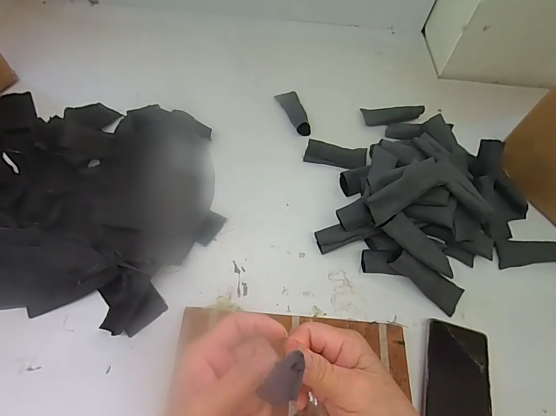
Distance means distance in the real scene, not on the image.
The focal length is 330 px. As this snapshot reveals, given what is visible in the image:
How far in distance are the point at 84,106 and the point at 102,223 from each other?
0.27 m

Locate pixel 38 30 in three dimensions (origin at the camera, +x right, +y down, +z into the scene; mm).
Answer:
(-516, -382, 712)

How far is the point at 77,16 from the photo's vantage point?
0.76m

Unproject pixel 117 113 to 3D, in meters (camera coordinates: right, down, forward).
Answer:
(-0.281, -0.165, 0.577)

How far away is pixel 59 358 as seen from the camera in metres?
0.38

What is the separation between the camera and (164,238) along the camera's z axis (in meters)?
0.45

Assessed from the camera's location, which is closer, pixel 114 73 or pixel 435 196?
pixel 435 196

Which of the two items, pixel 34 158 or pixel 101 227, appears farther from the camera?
pixel 34 158

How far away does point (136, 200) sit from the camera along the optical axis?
1.545 feet

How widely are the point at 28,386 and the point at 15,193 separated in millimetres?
246

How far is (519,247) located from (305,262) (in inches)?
12.36

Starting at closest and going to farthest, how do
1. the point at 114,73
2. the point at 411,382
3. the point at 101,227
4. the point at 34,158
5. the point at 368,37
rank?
the point at 411,382
the point at 101,227
the point at 34,158
the point at 114,73
the point at 368,37

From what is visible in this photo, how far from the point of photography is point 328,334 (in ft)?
0.82

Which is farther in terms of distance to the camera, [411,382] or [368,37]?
[368,37]

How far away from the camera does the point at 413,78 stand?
69.3 centimetres

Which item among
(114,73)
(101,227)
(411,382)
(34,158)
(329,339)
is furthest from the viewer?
(114,73)

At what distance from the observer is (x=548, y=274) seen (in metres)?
0.47

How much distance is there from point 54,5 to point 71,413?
841mm

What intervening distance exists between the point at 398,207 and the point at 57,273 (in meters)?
0.43

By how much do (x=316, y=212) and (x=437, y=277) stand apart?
18.5 cm

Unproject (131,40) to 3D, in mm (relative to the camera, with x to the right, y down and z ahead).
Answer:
(-327, -374, 741)

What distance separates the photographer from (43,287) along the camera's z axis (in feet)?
1.30

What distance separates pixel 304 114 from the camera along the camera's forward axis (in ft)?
1.96
